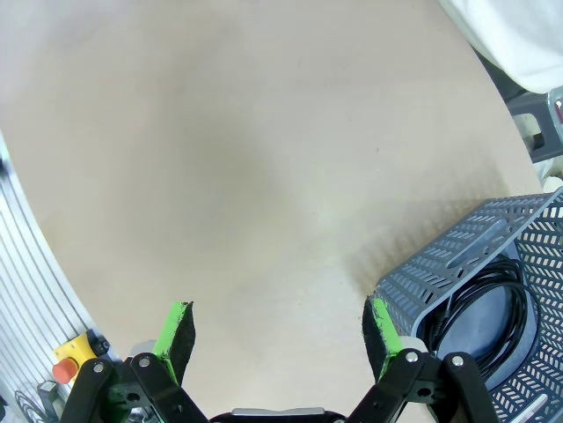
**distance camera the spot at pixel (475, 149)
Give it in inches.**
13.1 in.

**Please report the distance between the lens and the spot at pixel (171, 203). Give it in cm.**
32.6 cm.

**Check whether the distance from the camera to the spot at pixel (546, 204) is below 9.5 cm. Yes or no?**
No.

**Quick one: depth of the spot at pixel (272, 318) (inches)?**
13.3 in.

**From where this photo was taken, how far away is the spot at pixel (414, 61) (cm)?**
32.2 cm.

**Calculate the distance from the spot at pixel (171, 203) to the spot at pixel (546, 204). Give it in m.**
0.373 m.

